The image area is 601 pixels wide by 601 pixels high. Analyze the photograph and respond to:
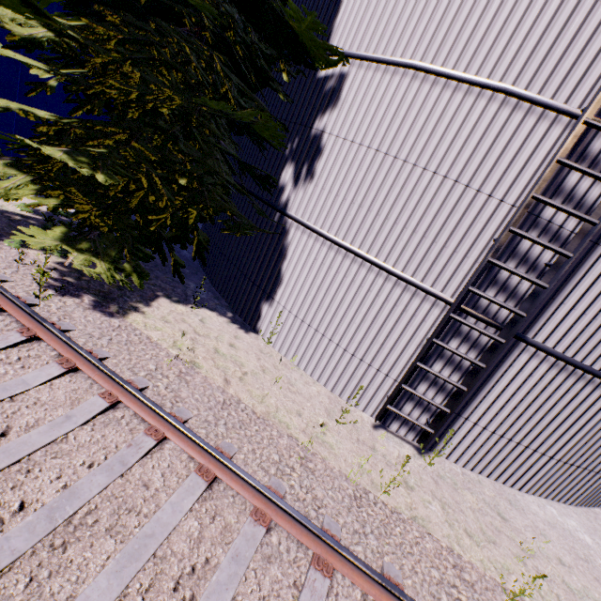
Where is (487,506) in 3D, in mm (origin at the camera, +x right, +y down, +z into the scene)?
(3290, 3620, 5277)

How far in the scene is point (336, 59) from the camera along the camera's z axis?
5.65m

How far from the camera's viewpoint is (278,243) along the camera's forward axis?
674 cm

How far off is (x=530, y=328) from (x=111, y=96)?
8.53 m

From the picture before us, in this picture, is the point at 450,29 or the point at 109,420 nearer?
the point at 109,420

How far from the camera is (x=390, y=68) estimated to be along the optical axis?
17.0 ft

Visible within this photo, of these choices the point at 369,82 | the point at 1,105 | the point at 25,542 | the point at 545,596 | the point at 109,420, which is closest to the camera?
the point at 25,542

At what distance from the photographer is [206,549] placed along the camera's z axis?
2.83m

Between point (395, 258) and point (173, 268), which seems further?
point (173, 268)

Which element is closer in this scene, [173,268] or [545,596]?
[545,596]

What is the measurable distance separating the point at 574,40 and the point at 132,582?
7.92 metres

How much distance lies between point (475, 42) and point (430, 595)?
7380mm

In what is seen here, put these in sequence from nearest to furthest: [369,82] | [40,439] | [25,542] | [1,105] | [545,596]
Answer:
[25,542] → [40,439] → [545,596] → [369,82] → [1,105]

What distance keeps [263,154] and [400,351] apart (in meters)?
5.38

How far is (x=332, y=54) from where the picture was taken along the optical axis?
230 inches

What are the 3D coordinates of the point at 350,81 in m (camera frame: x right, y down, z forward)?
(0.94, -4.10, 5.62)

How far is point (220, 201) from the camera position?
724 centimetres

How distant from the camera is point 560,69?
421 cm

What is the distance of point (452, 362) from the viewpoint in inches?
214

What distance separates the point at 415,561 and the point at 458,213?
4934 millimetres

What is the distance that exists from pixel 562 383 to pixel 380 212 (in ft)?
14.3

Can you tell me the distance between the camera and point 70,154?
5.08 meters

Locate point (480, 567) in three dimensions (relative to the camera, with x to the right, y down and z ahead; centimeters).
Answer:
(246, 366, 412)
